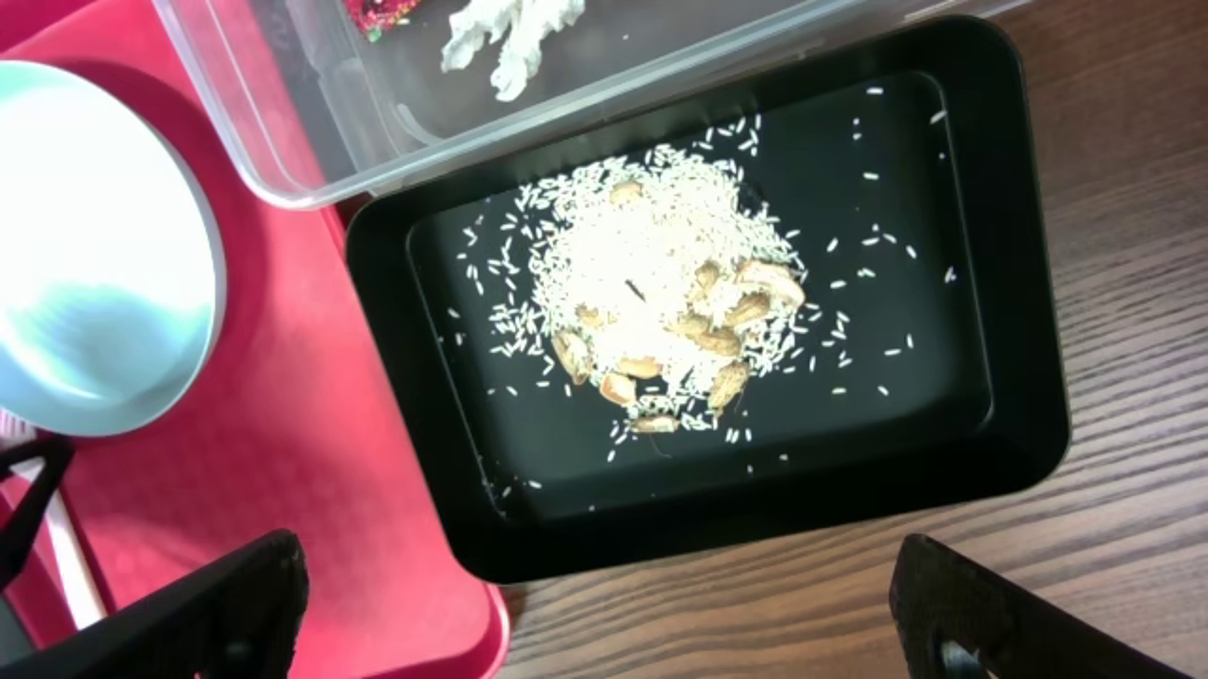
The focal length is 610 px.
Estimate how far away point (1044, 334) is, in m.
0.237
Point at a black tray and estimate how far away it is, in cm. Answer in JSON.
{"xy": [857, 455], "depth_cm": 28.8}
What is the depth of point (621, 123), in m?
0.256
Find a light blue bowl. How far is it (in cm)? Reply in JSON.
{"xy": [110, 248], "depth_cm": 31.3}
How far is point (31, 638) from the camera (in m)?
0.386
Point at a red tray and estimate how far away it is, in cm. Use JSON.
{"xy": [278, 449], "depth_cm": 33.1}
